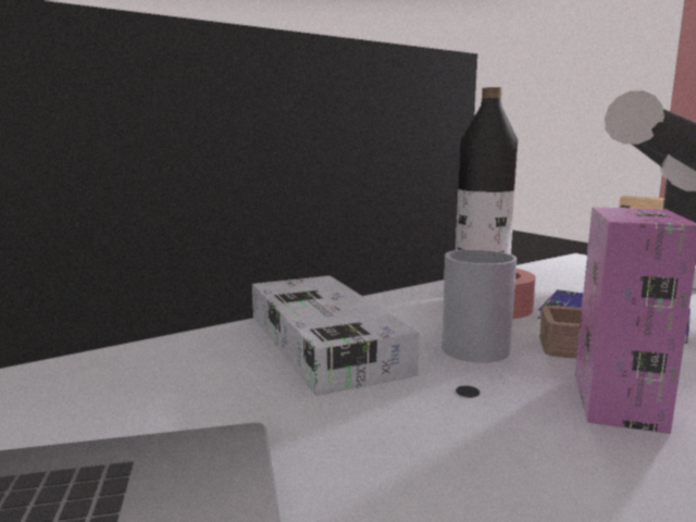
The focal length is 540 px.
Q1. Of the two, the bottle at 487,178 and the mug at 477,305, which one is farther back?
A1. The bottle.

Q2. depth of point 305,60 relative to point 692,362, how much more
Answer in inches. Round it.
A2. 18 inches.

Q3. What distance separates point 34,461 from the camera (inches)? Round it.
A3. 15 inches.

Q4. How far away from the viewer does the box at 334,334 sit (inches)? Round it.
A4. 21 inches.

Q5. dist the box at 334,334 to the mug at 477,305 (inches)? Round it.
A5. 6 inches.

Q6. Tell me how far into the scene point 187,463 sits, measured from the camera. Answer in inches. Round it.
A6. 15 inches.

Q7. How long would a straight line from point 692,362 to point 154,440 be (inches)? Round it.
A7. 22 inches.

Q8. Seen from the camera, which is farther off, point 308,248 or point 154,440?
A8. Point 308,248.

